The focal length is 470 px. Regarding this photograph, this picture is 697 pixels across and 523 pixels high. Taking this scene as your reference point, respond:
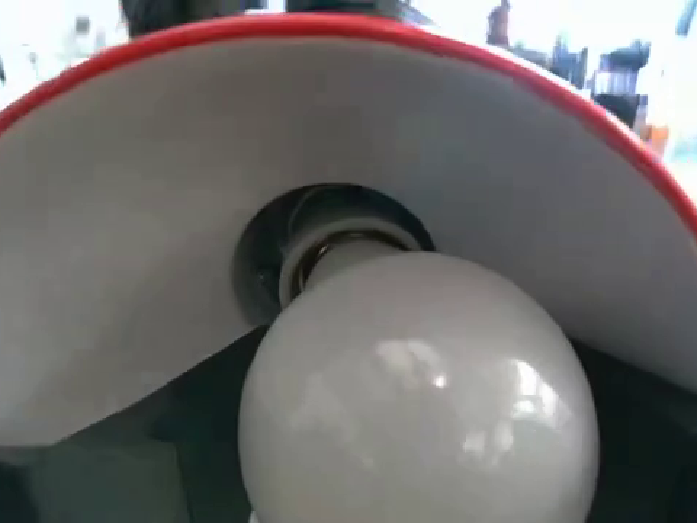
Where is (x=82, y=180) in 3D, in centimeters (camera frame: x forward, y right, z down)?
(7.6, -4.3, -1.3)

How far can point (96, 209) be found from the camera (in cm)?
8.3

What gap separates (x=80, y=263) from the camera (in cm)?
8.8

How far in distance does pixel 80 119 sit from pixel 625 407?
8.9 cm

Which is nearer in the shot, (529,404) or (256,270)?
(529,404)

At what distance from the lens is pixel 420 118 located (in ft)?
0.248

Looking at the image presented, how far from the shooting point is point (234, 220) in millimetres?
103

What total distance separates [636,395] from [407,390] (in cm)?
3.6

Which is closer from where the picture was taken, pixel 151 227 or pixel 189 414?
pixel 189 414

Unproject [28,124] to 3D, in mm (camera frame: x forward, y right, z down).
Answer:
(64, -43, -19)

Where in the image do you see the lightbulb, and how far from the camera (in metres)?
(416, 400), 0.059 metres

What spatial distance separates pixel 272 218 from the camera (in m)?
0.107

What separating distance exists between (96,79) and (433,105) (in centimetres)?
4.7

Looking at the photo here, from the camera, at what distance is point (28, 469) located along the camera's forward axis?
3.7 cm

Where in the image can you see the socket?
(328, 240)

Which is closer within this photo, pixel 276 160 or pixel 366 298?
pixel 366 298

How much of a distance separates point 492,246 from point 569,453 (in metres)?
0.042

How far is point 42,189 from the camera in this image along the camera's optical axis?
0.073 meters

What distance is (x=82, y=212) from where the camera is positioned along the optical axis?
82mm
